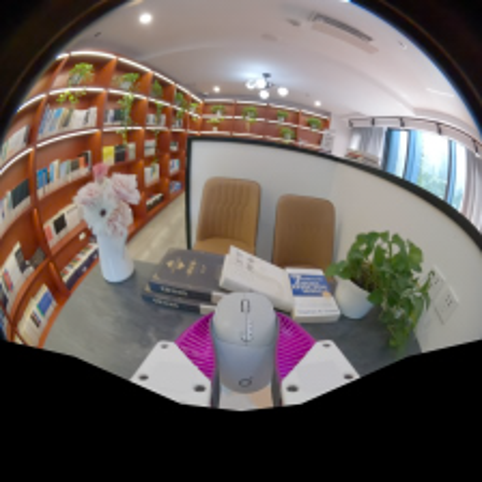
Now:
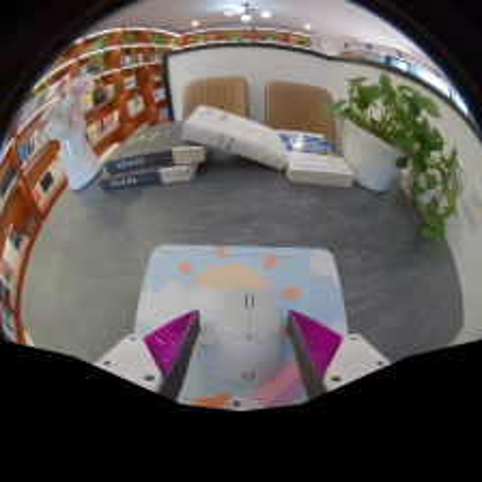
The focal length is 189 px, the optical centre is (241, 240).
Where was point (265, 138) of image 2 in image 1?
[279, 286]
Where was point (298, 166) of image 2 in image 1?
[300, 312]
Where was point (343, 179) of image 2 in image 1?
[331, 317]
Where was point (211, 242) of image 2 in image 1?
hidden
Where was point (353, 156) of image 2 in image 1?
[343, 295]
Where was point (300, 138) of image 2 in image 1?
[304, 279]
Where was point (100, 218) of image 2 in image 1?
[146, 329]
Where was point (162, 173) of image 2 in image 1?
[201, 308]
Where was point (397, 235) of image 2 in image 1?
[365, 352]
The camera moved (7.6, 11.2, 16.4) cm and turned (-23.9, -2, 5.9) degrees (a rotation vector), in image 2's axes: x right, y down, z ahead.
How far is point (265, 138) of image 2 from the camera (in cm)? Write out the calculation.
Same point in image 1: (279, 286)
Lens distortion: too large to triangulate
Depth ≈ 35.3 cm
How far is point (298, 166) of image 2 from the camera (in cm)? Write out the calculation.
Same point in image 1: (300, 312)
Lens distortion: too large to triangulate
Depth ≈ 32.4 cm
